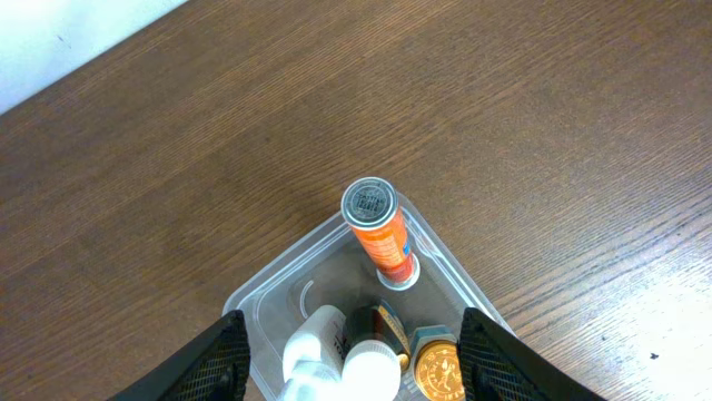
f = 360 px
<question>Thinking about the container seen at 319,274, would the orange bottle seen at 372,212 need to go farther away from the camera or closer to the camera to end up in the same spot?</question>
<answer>farther</answer>
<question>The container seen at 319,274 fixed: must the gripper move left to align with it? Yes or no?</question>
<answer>yes</answer>
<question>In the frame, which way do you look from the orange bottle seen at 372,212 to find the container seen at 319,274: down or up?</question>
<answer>down</answer>
